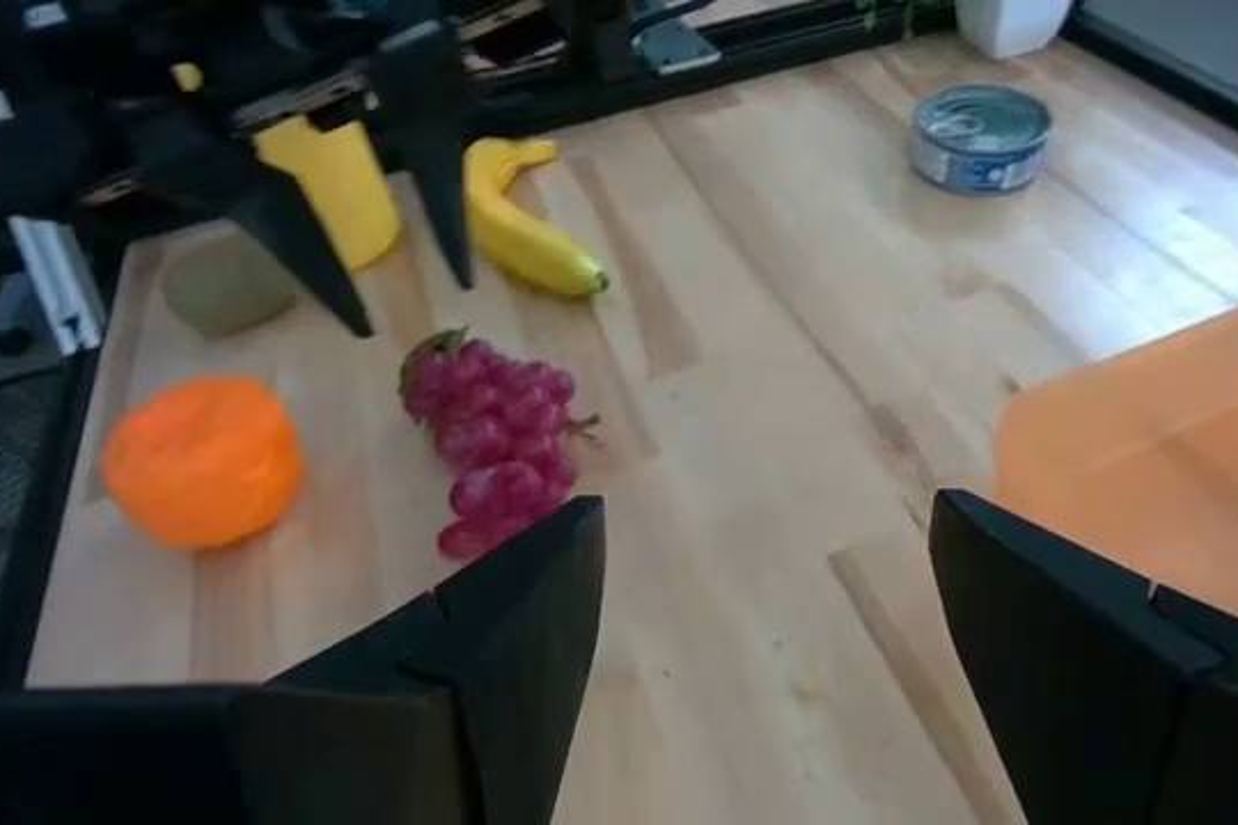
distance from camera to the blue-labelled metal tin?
0.473 metres

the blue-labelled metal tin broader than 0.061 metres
Yes

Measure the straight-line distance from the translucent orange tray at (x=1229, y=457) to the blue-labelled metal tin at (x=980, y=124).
0.255 metres

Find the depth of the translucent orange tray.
0.328 metres

